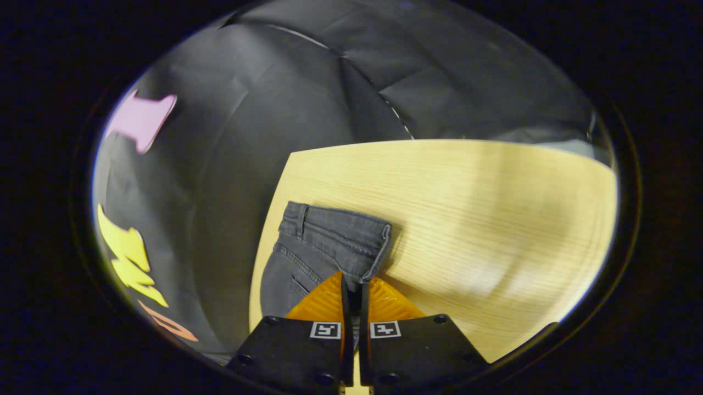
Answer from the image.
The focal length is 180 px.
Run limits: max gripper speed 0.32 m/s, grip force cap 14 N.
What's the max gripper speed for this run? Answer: The max gripper speed is 0.32 m/s.
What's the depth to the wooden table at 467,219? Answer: Approximately 99 millimeters.
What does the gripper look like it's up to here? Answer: It seems to be handling or folding a piece of dark denim clothing.
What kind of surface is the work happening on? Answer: It's a light wood-grain tabletop with black sheeting around it.
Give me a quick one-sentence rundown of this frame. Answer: A wide fisheye view shows a gripper with orange fingers at a folded dark denim garment on a light wood-look surface, with black sheeting behind and pink, yellow and orange shapes on the left.
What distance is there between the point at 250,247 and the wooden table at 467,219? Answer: About 482 millimeters.
